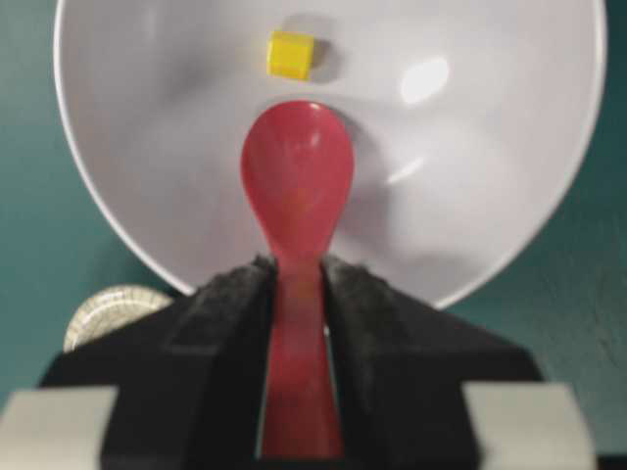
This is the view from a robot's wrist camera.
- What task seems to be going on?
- Scooping a block with a spoon
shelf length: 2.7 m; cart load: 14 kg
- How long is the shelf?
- 2.7 m
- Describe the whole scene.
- A black gripper holds a red spoon over a white bowl, with a small yellow block inside the bowl. The bowl sits on a dark green surface. A small, pale round object lies beside it at the lower left.
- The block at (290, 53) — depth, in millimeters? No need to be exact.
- Depth: 224 mm.
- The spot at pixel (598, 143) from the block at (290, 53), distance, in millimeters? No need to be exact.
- Just about 115 mm.
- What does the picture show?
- A gripper holds a red spoon over a white bowl with a small yellow block in it.
